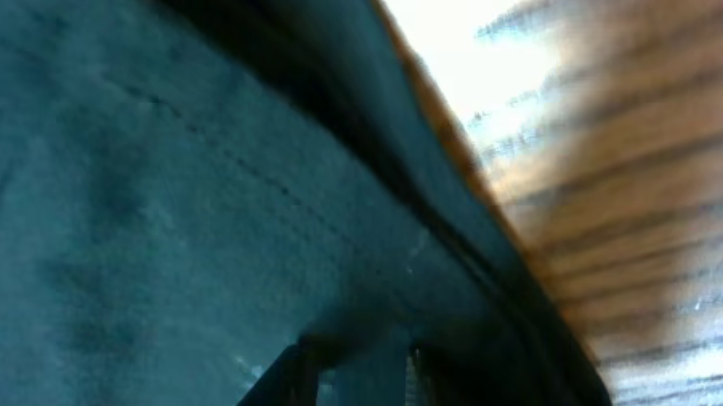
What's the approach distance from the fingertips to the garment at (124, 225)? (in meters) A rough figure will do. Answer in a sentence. The garment at (124, 225) lies ahead of the gripper tips, along the gripper axis, by 0.02 meters.
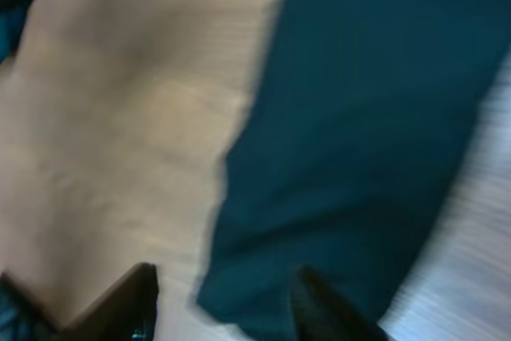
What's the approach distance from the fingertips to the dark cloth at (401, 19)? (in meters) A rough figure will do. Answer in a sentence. The dark cloth at (401, 19) lies ahead of the gripper tips, along the gripper axis, by 0.19 meters.
